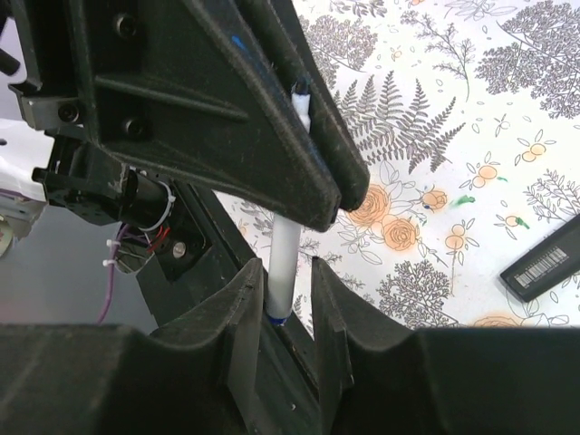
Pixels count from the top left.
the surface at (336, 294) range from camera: 10 cm
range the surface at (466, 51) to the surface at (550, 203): 16 cm
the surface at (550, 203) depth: 25 cm
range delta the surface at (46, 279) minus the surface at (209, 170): 45 cm
